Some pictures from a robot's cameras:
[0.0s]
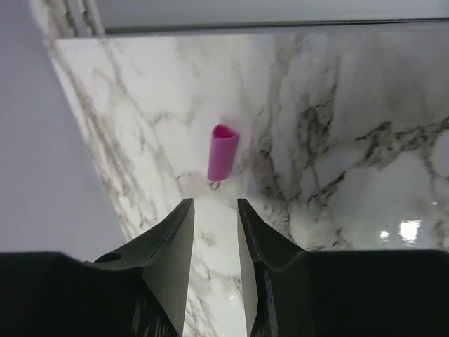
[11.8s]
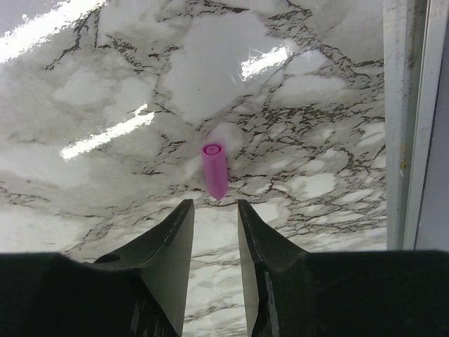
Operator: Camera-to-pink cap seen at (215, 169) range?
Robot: I'd say 148 mm.
